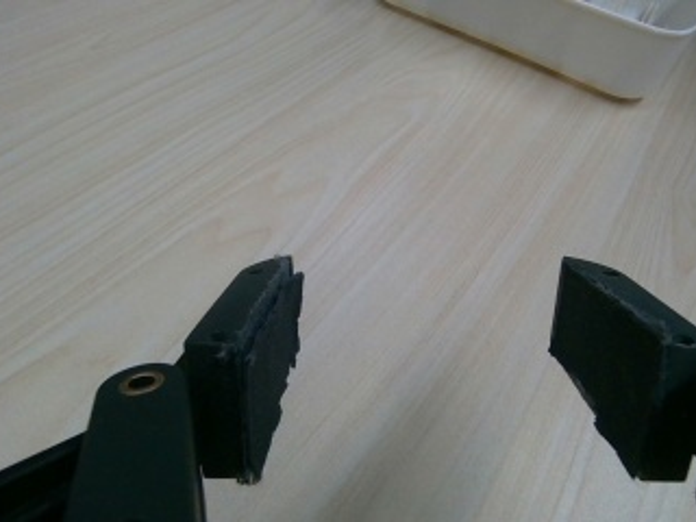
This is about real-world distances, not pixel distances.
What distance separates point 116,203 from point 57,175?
3.6 centimetres

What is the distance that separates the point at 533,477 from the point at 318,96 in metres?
0.227

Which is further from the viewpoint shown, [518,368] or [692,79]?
[692,79]

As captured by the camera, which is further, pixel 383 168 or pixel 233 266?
pixel 383 168

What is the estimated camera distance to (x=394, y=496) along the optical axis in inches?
5.94

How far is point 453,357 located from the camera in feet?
0.593

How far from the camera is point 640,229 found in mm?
225

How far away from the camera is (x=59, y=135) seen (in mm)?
252

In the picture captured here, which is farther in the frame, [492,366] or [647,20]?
[647,20]

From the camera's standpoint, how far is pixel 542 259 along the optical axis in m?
0.211

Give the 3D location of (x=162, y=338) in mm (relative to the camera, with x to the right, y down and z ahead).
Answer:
(-70, 29, 184)

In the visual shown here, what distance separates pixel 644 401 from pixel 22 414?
184 millimetres

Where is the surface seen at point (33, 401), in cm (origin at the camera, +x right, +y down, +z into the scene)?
(-10.6, 4.8, 16.9)

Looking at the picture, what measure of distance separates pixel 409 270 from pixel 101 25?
0.271m

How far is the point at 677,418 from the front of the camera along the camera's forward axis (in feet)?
0.216

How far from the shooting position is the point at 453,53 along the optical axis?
0.319m

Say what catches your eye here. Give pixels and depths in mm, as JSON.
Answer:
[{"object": "white tray", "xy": [577, 38], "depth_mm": 277}]

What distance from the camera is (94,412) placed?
64mm
